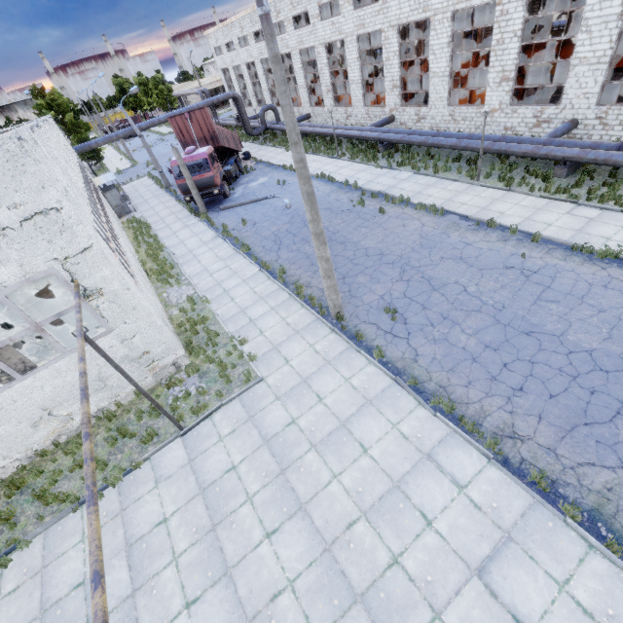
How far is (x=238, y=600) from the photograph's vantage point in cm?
641

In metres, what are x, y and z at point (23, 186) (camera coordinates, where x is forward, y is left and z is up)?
(7.17, 6.62, 2.88)

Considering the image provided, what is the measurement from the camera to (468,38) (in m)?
52.9

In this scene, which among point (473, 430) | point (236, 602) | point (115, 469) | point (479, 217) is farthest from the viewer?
point (479, 217)

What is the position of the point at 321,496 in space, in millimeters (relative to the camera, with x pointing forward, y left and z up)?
(7453, -245, -4437)

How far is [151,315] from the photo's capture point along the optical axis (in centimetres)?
1022

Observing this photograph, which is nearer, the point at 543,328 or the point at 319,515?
the point at 319,515

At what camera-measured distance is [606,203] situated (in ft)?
42.9

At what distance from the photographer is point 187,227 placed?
22.1m

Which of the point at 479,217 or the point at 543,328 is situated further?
the point at 479,217

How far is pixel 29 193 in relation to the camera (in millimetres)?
7273

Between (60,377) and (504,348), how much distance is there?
13406 mm

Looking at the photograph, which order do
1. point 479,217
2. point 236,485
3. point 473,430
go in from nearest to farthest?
point 473,430
point 236,485
point 479,217

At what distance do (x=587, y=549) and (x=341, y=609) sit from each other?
186 inches

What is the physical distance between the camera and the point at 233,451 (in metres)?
8.84

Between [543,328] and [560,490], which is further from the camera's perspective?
[543,328]

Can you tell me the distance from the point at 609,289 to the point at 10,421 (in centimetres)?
1890

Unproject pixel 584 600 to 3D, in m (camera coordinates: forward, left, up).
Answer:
(5.34, -4.68, -4.94)

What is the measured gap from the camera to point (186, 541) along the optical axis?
743cm

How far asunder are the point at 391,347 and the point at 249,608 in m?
7.34

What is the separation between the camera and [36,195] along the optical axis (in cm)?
736

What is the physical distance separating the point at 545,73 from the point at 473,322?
24.8 meters

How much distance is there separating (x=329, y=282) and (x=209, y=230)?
43.8ft
